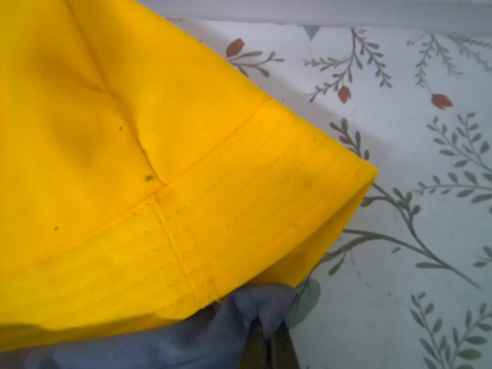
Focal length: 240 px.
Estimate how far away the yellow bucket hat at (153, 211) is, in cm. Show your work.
True size ≈ 12.8 cm
Endpoints: (153, 13), (153, 327)
Size in the image = 327 - 13 = 314 px
Depth = focal length * true size / size in the image = 240 * 12.8 / 314 = 9.8 cm
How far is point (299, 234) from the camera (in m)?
0.099
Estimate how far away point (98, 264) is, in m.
0.096
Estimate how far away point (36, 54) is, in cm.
9.6
